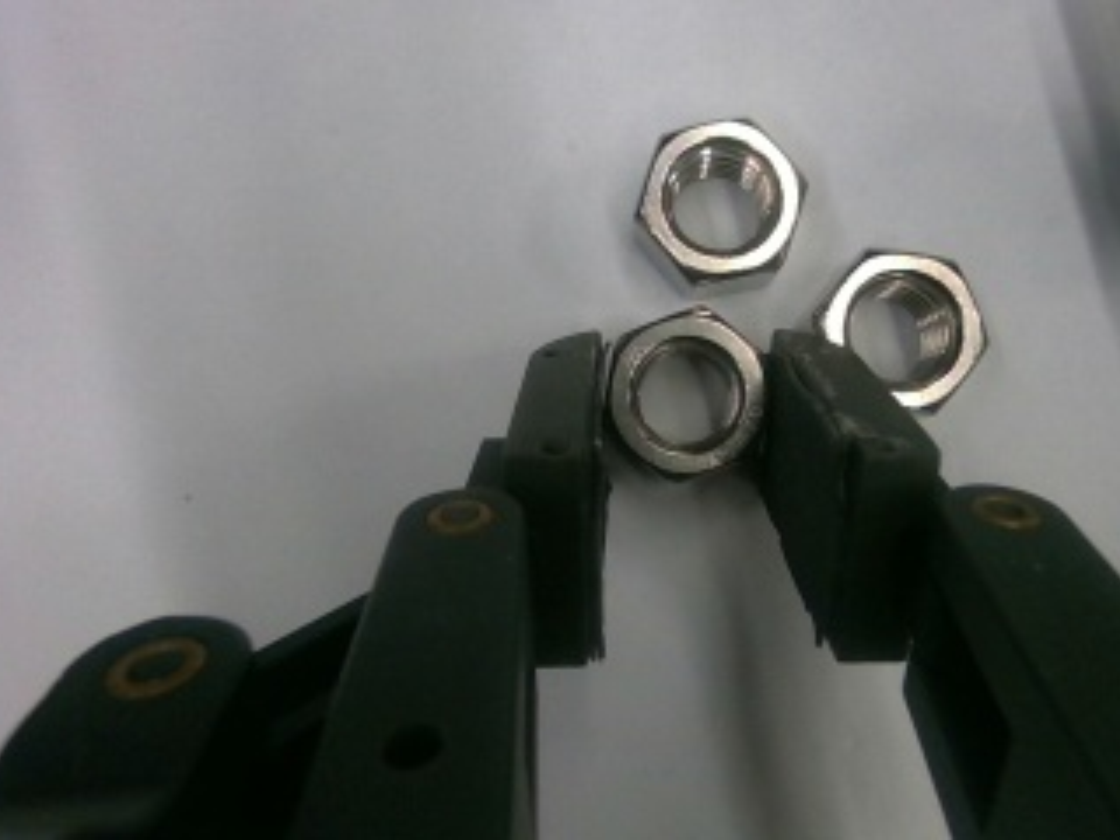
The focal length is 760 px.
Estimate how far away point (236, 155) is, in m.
0.112
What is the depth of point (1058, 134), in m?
0.110
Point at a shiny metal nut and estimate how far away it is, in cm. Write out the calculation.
Pixel: (918, 281)
Opposite edges: (854, 271), (972, 370)
Apparent size = sqrt((972 - 854)**2 + (370 - 271)**2) = 154 px
Actual size ~ 2.0 cm
Distance from the camera = focal length * actual size / apparent size = 760 * 2.0 / 154 = 9.9 cm
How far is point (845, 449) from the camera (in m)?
0.074
